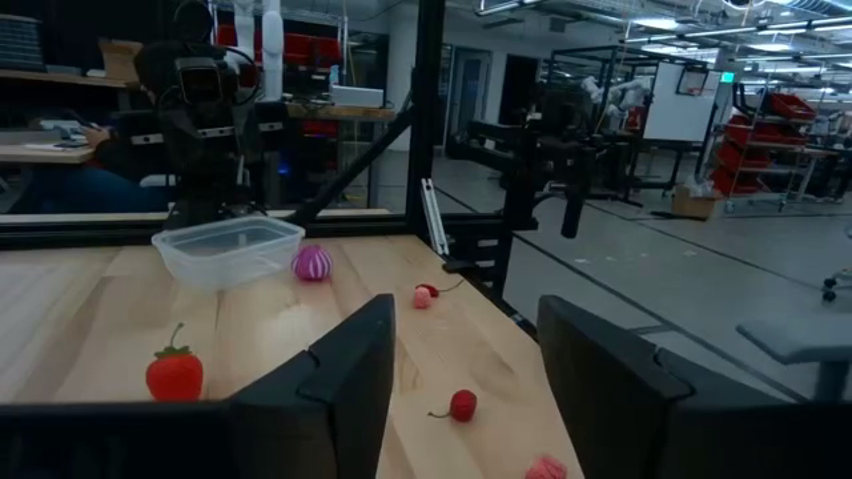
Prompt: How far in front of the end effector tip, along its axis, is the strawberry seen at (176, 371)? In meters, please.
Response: 0.188

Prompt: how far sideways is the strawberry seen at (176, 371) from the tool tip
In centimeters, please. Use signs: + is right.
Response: -21.3

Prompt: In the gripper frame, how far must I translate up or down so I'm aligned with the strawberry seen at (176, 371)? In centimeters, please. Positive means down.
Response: 15.7

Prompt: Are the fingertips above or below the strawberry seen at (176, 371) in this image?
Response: above

